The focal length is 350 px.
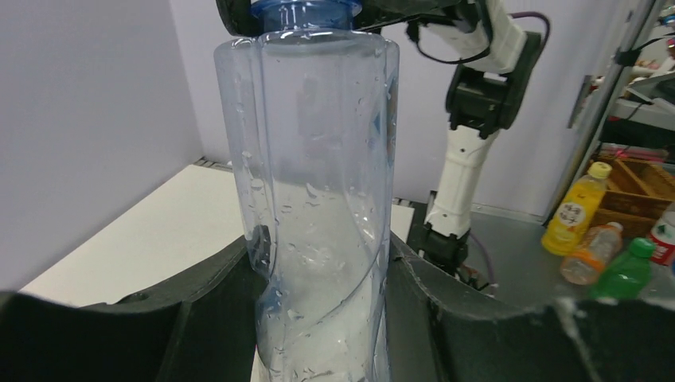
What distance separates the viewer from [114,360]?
0.052 metres

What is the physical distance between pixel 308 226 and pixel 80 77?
0.851m

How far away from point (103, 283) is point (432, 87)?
82.0 cm

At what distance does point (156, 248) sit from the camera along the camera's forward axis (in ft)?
2.540

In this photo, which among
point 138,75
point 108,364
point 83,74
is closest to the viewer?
point 108,364

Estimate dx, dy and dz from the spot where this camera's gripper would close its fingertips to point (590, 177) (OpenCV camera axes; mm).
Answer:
(502, -52, 515)

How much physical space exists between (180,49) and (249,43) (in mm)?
1041

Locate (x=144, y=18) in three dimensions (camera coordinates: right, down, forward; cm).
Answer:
(-46.6, -43.0, 83.0)

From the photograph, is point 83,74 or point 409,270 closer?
point 409,270

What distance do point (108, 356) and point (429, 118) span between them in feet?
2.776

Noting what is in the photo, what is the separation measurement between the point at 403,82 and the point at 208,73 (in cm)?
55.9

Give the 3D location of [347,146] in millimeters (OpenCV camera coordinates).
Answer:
(3, -13, 91)

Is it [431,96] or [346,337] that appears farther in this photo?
[431,96]

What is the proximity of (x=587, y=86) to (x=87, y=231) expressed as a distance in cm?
114.3

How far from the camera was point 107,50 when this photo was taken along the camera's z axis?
75.6 centimetres

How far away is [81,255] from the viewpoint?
0.753 metres

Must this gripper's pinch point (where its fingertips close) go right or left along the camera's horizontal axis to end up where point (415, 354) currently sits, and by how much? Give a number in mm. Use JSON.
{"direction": "right", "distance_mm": 25}

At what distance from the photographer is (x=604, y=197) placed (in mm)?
874

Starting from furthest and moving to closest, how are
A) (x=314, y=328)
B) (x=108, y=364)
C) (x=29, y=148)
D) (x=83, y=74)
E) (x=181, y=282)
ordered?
(x=83, y=74)
(x=29, y=148)
(x=314, y=328)
(x=181, y=282)
(x=108, y=364)

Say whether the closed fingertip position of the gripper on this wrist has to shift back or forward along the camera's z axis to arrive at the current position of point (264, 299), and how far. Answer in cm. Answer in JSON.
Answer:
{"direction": "back", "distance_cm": 4.0}

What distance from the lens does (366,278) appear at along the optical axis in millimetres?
110

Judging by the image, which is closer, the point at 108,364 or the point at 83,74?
the point at 108,364

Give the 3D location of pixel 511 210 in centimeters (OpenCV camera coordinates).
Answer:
(45.2, 3.9, 88.1)

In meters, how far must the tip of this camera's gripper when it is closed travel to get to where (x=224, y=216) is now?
0.772

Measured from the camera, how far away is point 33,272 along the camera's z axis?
704 mm

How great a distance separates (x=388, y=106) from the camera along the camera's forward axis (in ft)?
0.315

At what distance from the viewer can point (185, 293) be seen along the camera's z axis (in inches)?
3.04
